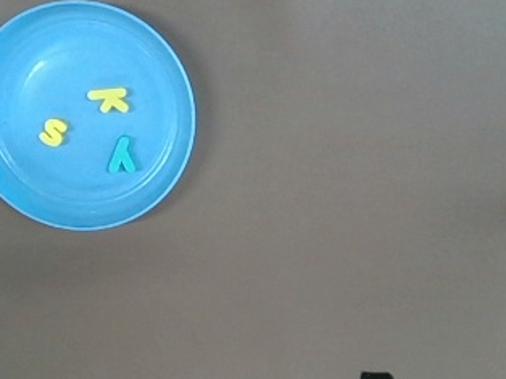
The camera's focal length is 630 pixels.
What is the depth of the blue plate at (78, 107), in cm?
54.7
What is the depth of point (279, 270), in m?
0.590
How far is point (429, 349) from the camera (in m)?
0.610
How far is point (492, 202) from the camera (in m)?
0.581
